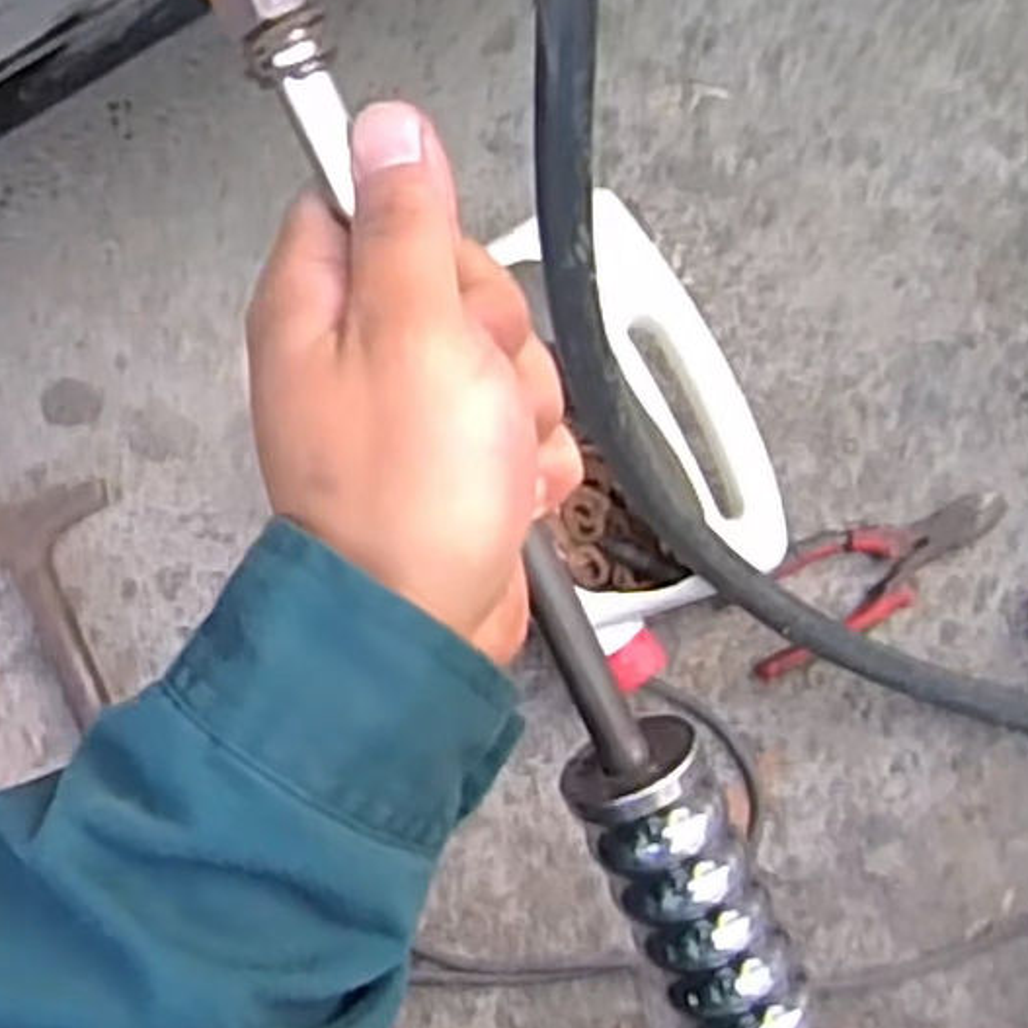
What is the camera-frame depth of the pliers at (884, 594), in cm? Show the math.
Edge pixels: (761, 658), (994, 526)
Actual size across the view ≈ 15.6 cm
Apparent size = sqrt((994 - 761)^2 + (658 - 526)^2) = 268 px
Focal length ≈ 1290 px
Distance = focal length * actual size / apparent size = 1290 * 15.6 / 268 = 75.1 cm
